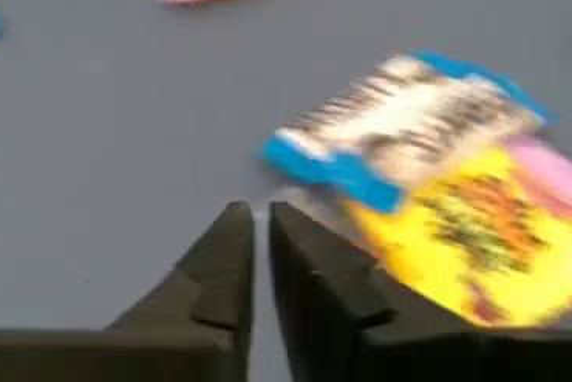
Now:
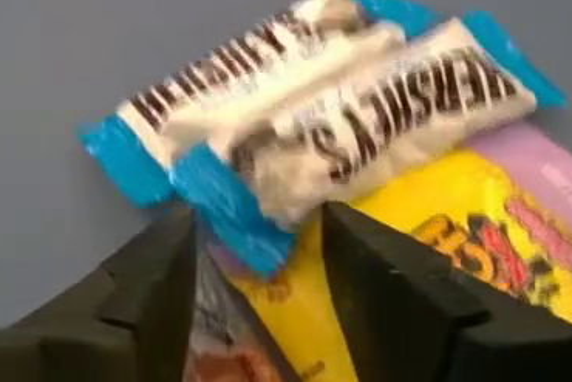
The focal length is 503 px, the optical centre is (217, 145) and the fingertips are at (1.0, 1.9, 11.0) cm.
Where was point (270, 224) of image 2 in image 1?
[387, 186]
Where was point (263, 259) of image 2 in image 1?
[383, 203]
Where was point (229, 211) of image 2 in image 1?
[361, 181]
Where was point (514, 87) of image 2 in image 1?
[524, 113]
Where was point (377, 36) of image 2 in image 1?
[442, 84]
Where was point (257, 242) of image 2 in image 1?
[379, 195]
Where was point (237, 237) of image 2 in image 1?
[366, 194]
